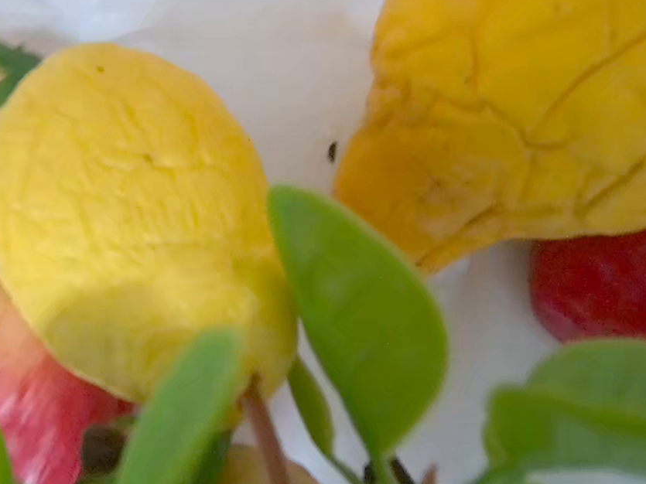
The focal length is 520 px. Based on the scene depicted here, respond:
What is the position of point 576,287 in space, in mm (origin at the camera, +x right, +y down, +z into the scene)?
(59, 9, 137)

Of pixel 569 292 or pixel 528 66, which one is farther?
pixel 569 292

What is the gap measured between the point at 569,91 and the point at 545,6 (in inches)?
0.71

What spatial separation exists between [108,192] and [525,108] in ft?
0.26

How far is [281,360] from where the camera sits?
8.8 centimetres

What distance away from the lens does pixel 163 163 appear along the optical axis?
90 millimetres

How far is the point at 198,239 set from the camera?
3.47 inches

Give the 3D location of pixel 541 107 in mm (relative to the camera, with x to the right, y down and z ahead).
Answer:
(41, -25, 105)

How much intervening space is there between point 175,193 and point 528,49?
7.4 centimetres

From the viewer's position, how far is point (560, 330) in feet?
0.47

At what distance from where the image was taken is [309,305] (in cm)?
8.2

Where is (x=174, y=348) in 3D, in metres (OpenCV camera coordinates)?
(-0.025, 0.016, 0.086)

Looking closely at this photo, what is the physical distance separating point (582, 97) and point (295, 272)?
6.4 centimetres

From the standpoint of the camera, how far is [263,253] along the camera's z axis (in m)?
0.09

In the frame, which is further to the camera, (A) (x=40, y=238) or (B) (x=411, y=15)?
(B) (x=411, y=15)

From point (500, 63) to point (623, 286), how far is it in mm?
58

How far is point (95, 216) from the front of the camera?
0.287 ft

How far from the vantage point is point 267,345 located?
0.09 m

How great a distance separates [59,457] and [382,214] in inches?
3.62

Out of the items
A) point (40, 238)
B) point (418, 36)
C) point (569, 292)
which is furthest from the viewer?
point (569, 292)

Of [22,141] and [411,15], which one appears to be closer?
[22,141]

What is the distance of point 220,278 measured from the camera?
0.285 ft

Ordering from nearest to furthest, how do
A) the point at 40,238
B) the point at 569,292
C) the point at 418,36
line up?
the point at 40,238 < the point at 418,36 < the point at 569,292
